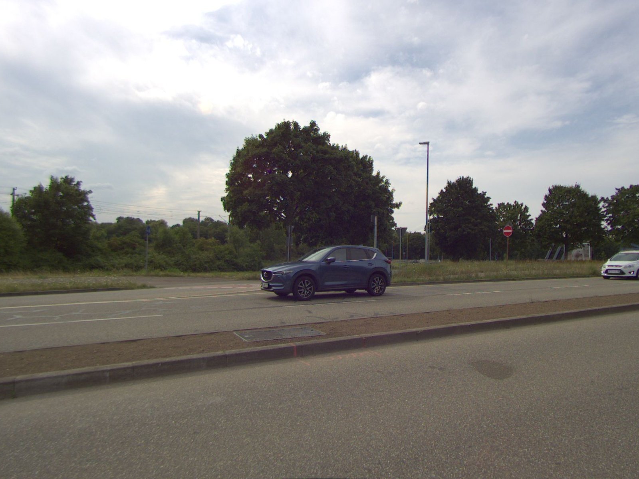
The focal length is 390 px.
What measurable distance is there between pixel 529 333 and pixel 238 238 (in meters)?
75.6

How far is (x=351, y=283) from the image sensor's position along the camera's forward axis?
1252cm

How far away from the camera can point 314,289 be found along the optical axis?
39.5 feet

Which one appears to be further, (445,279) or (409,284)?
(445,279)

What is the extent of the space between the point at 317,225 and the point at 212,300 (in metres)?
26.7

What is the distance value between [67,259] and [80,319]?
45703 mm

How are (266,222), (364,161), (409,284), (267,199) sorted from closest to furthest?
(409,284)
(266,222)
(267,199)
(364,161)

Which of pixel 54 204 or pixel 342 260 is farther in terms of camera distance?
pixel 54 204

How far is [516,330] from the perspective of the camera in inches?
271

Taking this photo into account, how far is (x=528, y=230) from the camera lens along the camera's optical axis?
252 feet

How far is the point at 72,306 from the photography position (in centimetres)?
1054

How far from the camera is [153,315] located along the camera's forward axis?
351 inches

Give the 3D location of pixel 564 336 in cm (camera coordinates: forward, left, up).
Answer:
(662, -417, -158)

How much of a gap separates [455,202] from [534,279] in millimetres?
48663

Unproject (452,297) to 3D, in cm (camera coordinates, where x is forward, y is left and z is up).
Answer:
(1172, -398, -169)

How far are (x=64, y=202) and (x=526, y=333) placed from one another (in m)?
53.1

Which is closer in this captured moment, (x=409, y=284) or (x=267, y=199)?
(x=409, y=284)

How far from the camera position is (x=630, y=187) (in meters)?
64.5

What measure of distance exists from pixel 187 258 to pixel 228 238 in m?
16.2

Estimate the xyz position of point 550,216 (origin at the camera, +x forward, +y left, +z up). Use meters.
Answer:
(68.04, -40.41, 3.88)

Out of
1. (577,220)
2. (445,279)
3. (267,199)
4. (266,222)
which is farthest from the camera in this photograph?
(577,220)

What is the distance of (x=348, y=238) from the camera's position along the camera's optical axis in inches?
1916

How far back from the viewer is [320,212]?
33.3m
